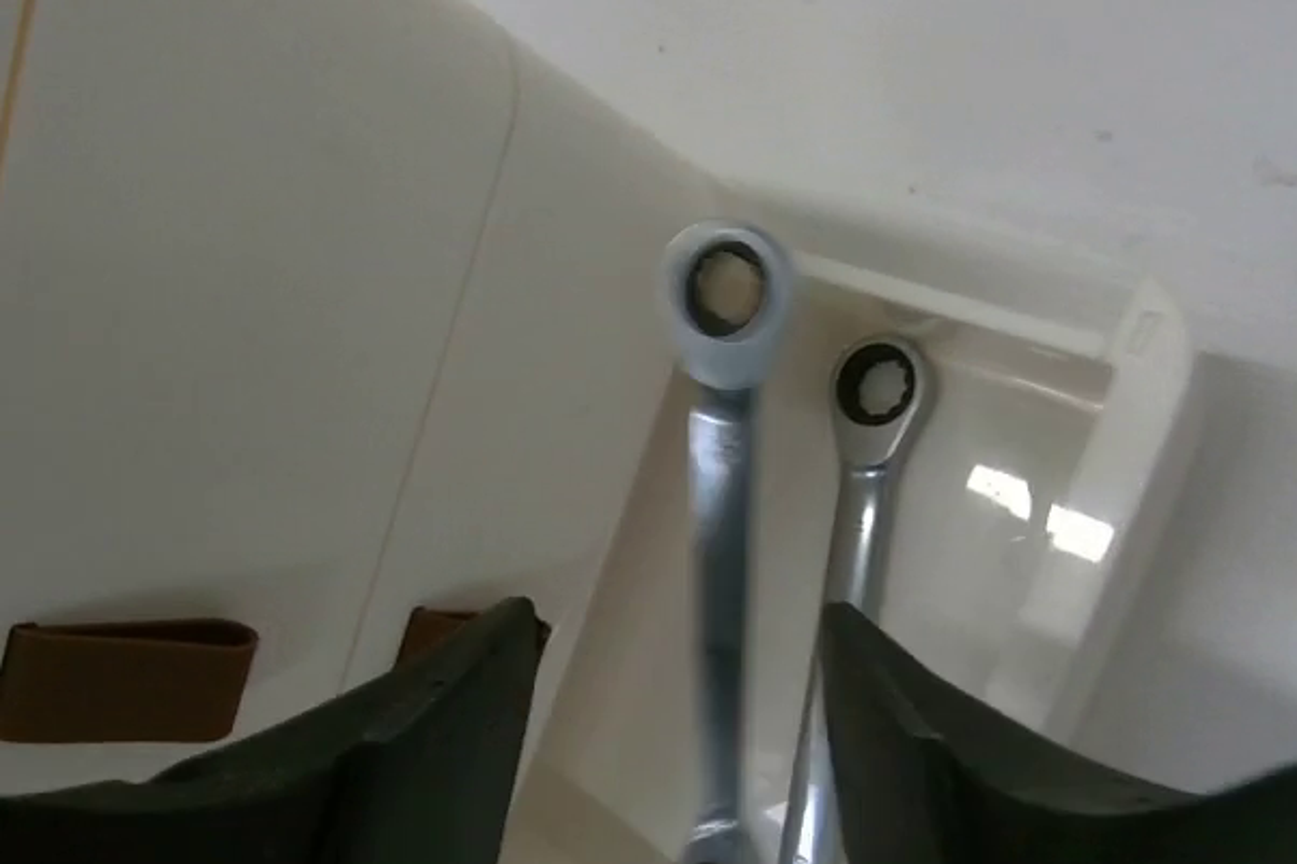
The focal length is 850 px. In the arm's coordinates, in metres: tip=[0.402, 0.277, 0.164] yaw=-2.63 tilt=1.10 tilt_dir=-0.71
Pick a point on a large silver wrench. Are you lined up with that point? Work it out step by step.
Large silver wrench: pixel (884, 378)
Where the gripper would land, going straight down: (942, 617)
Offset right in the picture: about -0.013 m
Offset up in the picture: about 0.077 m
Picture right, in the arm's axes = (cos(yaw), sin(yaw)) = (cos(-2.63), sin(-2.63)) = (-0.872, -0.490)
Picture up, in the arm's axes = (-sin(yaw), cos(yaw)) = (0.490, -0.872)
Move = offset right * picture right + offset up * picture up = -0.013 * (-0.872, -0.490) + 0.077 * (0.490, -0.872) = (0.049, -0.061) m
Goal = tip + move = (0.402, 0.277) + (0.049, -0.061) = (0.451, 0.216) m
Length of the move = sqrt(0.049^2 + (-0.061)^2) = 0.078 m
Lined up (within 0.02 m)? 0.078 >= 0.02, so no
